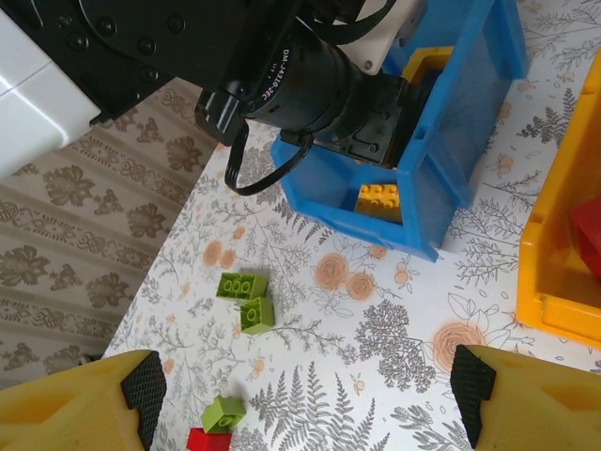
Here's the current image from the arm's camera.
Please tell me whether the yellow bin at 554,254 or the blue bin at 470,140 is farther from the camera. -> The blue bin
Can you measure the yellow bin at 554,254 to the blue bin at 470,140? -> About 0.117 m
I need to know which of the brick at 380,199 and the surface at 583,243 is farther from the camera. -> The brick at 380,199
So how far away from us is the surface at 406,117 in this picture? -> About 0.254 m
